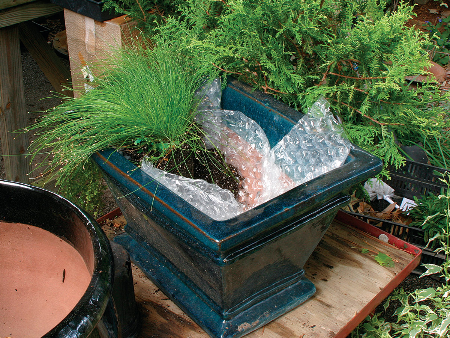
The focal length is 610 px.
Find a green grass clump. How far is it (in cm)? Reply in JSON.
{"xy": [123, 110], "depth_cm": 113.0}
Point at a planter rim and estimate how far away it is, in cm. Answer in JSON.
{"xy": [247, 218], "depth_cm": 95.3}
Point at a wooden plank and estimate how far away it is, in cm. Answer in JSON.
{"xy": [92, 42], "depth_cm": 142.4}
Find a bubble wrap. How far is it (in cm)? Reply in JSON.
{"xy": [257, 156], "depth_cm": 125.1}
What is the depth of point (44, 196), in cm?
89.9
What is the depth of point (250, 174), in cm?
124.0
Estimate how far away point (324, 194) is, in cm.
100.6
